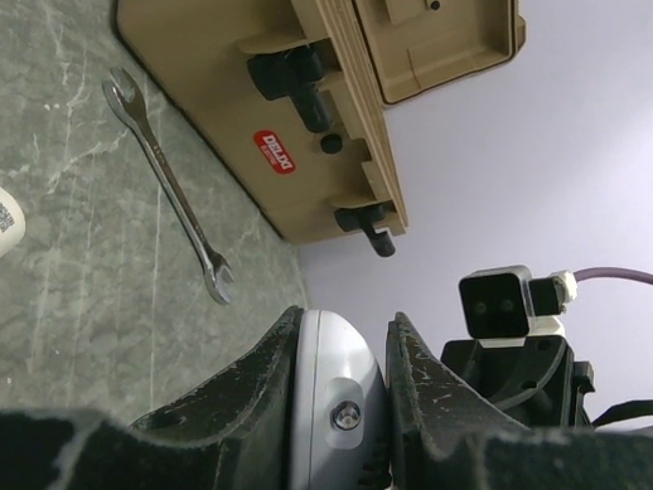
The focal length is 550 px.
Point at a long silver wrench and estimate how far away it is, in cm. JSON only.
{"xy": [125, 98], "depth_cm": 43.5}
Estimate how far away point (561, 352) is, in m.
0.280
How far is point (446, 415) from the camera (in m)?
0.081
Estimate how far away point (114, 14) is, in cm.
45.9
